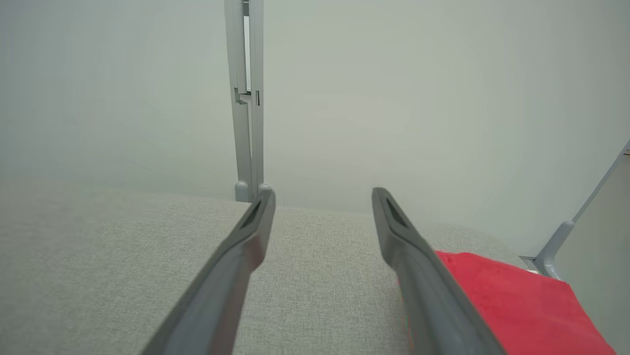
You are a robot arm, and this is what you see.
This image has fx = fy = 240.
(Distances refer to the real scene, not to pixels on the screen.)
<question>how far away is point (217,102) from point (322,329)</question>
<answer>approx. 557 millimetres</answer>
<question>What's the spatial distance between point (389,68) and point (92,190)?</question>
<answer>approx. 632 millimetres</answer>
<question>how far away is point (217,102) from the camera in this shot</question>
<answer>approx. 606 millimetres</answer>
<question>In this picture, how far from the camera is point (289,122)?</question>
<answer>approx. 622 millimetres</answer>
